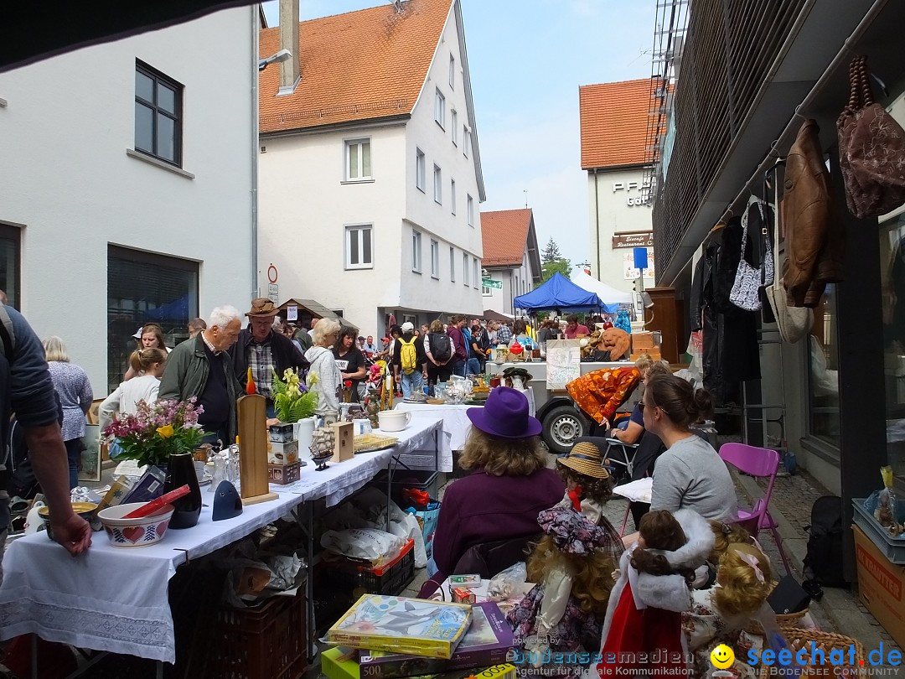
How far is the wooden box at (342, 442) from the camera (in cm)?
401.6
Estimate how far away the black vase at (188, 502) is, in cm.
269.5
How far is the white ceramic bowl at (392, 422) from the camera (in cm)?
511.7
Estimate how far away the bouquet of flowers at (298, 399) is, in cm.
398.8
